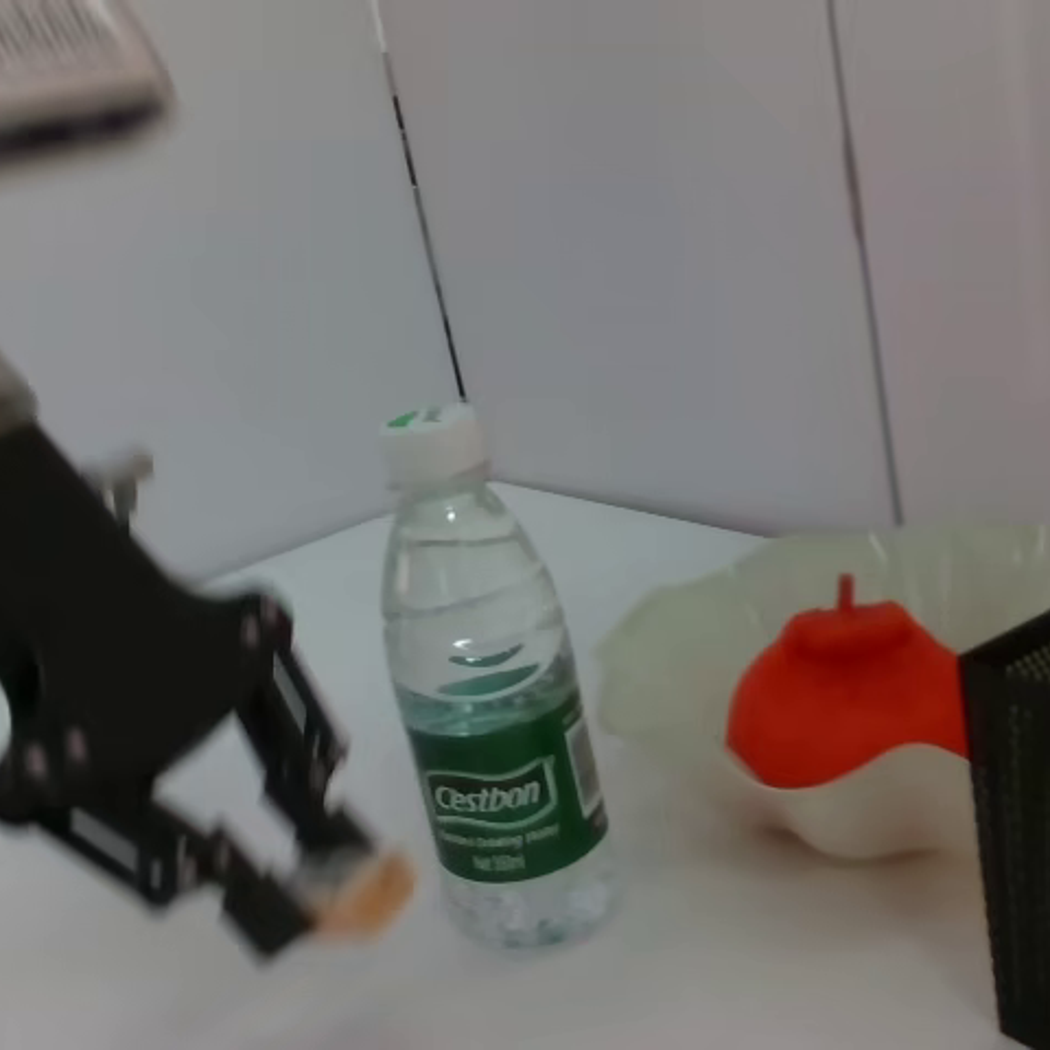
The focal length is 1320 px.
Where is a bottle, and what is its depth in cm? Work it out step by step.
Location: (493, 725)
Opposite edges: (424, 409), (543, 945)
Size in the image = sqrt((543 - 424)**2 + (945 - 409)**2) = 549 px
Real size ~ 17.9 cm
Distance = focal length * real size / size in the image = 1320 * 17.9 / 549 = 43.0 cm
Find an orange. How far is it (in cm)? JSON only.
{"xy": [838, 679], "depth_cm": 44.8}
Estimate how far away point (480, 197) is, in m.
0.925
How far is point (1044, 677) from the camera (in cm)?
33.0
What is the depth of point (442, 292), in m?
1.014
